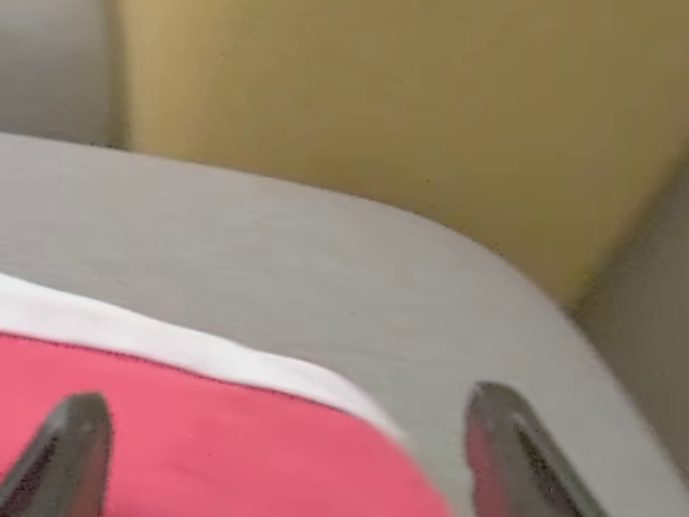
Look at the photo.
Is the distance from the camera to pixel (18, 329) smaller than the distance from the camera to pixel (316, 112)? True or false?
True

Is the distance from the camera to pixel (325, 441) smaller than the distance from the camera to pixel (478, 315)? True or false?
True

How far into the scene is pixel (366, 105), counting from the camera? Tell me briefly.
The camera is 433 millimeters from pixel (366, 105).

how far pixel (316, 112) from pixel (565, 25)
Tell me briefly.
That's roughly 121 millimeters.

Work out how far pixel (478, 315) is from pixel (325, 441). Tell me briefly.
Roughly 118 millimeters.

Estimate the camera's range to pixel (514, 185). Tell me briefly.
483 millimeters, roughly.

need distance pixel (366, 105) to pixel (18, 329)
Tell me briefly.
That's roughly 236 millimeters.

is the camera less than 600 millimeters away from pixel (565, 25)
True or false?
True

